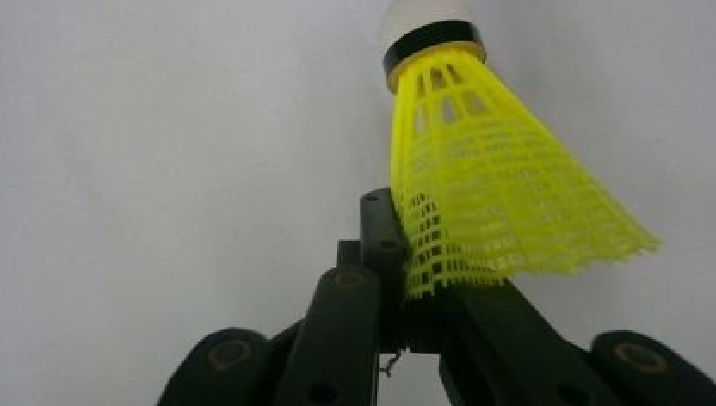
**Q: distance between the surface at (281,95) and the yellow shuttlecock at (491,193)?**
11.0 cm

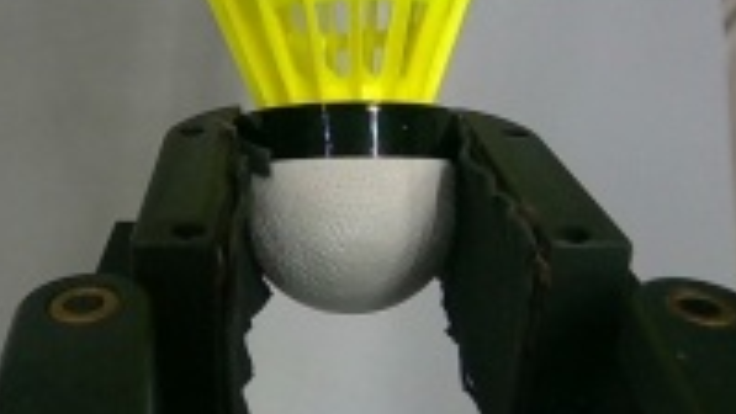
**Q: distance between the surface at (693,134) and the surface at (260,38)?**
17.4 cm

